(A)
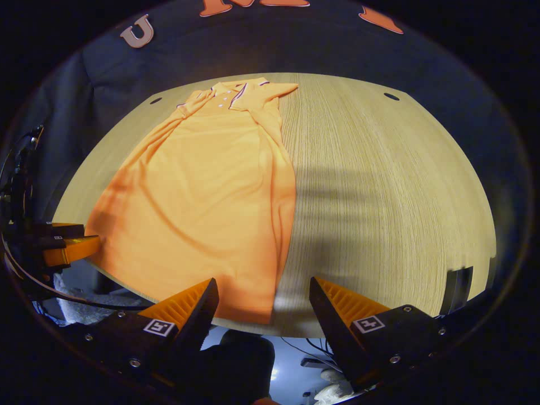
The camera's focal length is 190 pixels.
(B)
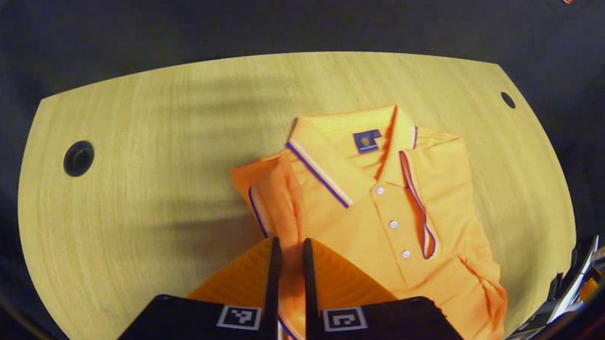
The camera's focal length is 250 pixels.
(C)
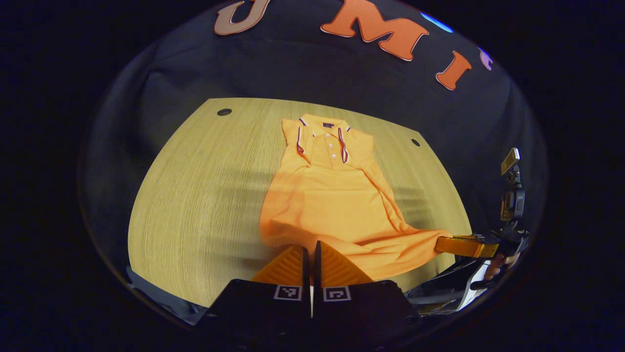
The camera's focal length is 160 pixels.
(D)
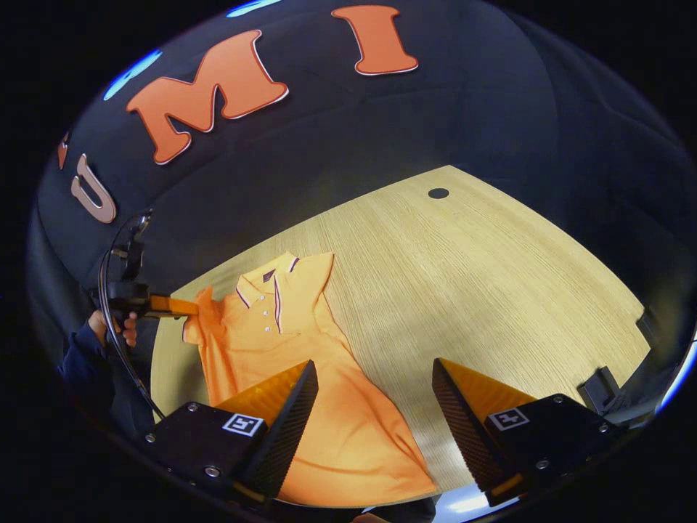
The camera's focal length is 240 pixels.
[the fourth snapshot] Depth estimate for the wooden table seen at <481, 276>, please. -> Roughly 12.6 inches
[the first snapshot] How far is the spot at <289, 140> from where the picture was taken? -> Roughly 9.6 inches
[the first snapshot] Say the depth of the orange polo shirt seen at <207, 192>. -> Roughly 7.9 inches
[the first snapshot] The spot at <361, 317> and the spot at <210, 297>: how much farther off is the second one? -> Roughly 1.6 inches
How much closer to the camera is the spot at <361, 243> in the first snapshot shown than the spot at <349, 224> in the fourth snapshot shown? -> 15.3 inches
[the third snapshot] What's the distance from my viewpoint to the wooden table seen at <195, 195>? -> Roughly 10.5 inches
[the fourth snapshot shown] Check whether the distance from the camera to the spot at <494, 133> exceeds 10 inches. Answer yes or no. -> Yes
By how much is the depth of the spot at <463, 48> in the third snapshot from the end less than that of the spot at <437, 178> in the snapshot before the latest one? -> 4.4 inches
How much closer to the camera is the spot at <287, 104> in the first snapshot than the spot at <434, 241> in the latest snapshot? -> 3.9 inches
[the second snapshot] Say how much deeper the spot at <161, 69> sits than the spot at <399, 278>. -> Roughly 2.1 inches
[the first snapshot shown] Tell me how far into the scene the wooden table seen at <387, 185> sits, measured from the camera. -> Roughly 7.6 inches
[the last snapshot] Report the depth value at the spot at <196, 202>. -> Roughly 18.8 inches
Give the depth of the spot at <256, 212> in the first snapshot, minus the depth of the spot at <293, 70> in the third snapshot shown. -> -10.8 inches
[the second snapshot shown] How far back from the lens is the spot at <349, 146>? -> Roughly 11.2 inches
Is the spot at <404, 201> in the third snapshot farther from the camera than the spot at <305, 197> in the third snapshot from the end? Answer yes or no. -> Yes
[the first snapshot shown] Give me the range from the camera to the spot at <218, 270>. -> Roughly 5.9 inches
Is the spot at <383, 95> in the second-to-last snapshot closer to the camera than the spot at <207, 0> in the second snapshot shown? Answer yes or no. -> No
